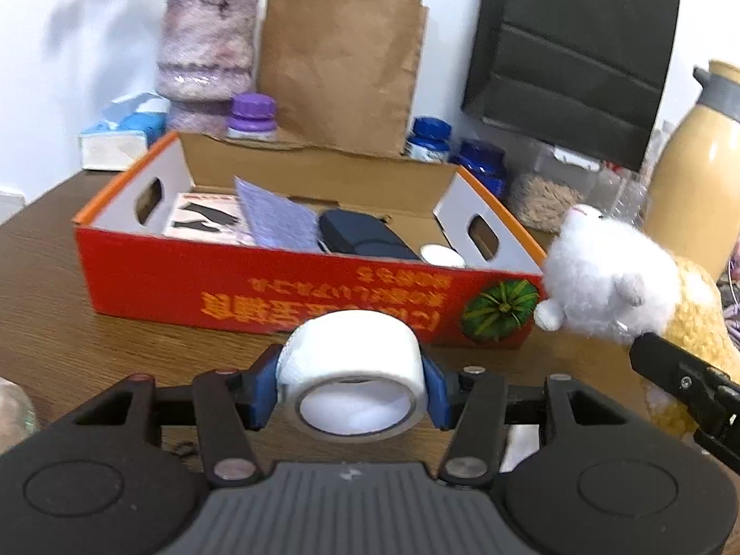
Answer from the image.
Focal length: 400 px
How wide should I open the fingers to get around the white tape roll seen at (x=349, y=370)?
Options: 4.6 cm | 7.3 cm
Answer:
4.6 cm
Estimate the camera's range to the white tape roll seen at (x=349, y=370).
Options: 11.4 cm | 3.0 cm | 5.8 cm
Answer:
11.4 cm
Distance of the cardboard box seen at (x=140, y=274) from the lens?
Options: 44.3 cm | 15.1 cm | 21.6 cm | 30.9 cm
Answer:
21.6 cm
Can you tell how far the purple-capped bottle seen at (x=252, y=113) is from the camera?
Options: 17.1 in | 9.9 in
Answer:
17.1 in
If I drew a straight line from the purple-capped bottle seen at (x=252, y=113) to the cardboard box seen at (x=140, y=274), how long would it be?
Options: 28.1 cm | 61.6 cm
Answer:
28.1 cm
